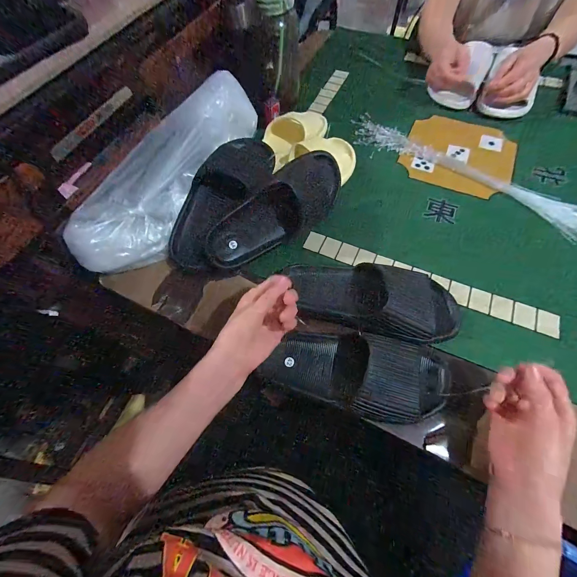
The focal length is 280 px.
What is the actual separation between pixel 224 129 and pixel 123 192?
223mm

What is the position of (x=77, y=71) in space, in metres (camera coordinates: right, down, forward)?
(-0.252, -0.260, 0.337)

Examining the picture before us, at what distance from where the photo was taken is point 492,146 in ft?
1.999

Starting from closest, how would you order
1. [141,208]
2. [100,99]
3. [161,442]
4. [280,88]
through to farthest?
1. [161,442]
2. [100,99]
3. [141,208]
4. [280,88]

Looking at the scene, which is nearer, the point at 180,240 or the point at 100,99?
the point at 100,99

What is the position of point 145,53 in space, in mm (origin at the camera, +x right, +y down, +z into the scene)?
(-211, -347, 417)

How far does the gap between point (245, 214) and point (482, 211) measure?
17.42 inches

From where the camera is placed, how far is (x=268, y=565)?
0.238 metres

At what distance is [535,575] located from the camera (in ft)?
0.856

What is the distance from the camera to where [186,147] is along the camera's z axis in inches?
19.97

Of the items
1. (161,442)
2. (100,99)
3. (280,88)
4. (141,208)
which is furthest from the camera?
(280,88)

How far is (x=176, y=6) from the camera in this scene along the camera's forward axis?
1.449 feet

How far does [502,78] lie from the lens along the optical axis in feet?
2.032

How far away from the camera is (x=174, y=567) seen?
0.205 metres

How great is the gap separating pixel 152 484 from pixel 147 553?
96mm

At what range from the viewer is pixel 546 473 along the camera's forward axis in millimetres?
275

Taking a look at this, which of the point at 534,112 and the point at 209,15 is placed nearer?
the point at 209,15

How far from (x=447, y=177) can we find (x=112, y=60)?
23.51 inches

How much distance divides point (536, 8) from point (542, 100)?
27.0cm

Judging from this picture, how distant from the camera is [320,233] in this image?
0.514m

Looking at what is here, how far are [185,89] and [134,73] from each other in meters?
0.108

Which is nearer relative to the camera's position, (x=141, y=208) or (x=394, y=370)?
(x=394, y=370)

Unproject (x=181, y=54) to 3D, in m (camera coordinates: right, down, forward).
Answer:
(-0.178, -0.390, 0.470)
